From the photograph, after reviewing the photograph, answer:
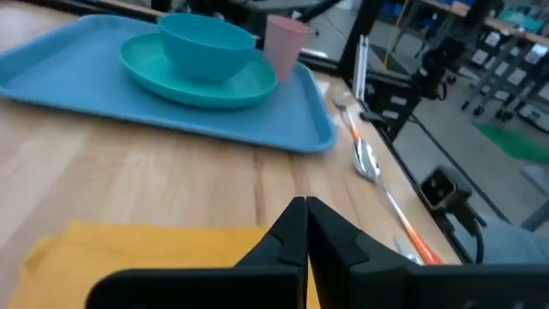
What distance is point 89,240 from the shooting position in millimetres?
217

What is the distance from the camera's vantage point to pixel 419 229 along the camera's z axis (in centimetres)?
33.4

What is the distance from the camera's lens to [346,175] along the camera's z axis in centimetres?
38.3

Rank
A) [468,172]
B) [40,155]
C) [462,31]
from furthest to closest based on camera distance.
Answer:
[468,172], [462,31], [40,155]

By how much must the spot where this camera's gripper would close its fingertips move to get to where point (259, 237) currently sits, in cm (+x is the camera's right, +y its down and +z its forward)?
(-2.6, 5.5, 15.2)

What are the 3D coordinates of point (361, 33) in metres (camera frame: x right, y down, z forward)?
(0.199, -0.293, 0.647)

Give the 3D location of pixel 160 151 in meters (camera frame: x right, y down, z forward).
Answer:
(-0.136, -0.008, 0.324)

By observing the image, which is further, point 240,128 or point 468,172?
point 468,172

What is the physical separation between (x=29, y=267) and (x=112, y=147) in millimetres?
150

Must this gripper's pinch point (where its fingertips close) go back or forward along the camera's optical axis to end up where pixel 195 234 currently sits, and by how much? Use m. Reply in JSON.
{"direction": "forward", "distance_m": 0.138}

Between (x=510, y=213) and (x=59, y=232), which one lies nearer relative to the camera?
(x=59, y=232)

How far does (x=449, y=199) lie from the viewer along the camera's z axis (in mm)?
344

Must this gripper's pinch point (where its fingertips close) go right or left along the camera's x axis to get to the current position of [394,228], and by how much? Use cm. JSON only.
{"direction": "right", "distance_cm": 12.8}

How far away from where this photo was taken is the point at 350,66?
68.4 cm

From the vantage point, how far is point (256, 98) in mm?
423

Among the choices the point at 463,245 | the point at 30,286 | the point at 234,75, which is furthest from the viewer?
the point at 234,75

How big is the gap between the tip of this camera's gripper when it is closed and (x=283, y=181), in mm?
230

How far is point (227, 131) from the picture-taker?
1.159 feet

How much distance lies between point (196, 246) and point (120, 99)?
255 millimetres

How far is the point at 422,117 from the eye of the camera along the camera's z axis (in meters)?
3.214

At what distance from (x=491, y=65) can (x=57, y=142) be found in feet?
16.002

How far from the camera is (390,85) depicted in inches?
29.03

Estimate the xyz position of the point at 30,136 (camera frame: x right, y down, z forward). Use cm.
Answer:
(-26.0, -2.2, 29.0)

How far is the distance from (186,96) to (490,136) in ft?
13.045

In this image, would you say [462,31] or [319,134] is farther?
[462,31]

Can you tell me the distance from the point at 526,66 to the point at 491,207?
270.0 cm

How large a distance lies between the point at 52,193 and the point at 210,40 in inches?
14.13
